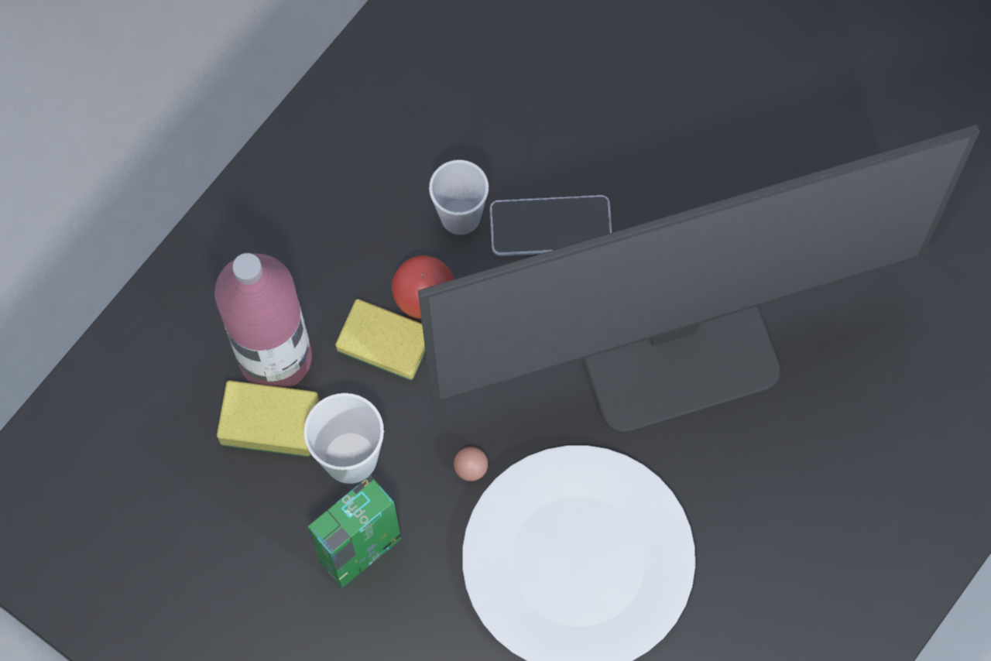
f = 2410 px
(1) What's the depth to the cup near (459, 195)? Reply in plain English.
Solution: 10 feet from the camera.
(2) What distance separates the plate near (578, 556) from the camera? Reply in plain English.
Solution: 9 feet from the camera.
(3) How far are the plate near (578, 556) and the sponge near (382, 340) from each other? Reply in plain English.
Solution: About 1 foot apart.
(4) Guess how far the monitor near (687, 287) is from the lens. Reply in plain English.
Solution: It's 9 feet away.
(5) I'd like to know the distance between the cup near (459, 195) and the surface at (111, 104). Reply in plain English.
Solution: Roughly 3 feet in a straight line.
